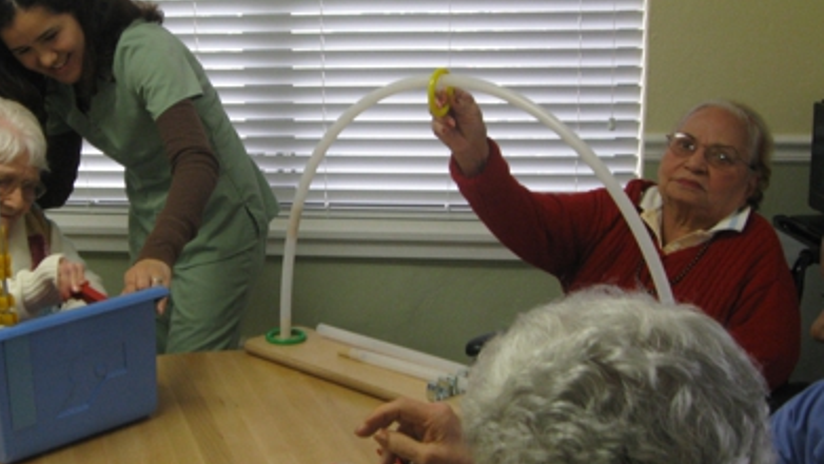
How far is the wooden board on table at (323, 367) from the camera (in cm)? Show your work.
Edges: (251, 338), (425, 398)
True span ≈ 35.0 cm
Span in pixels = √((425 - 251)² + (398 - 338)²) = 184 px
Focal length ≈ 1060 px
Depth = focal length · true span / span in pixels = 1060 · 35.0 / 184 = 201.6 cm
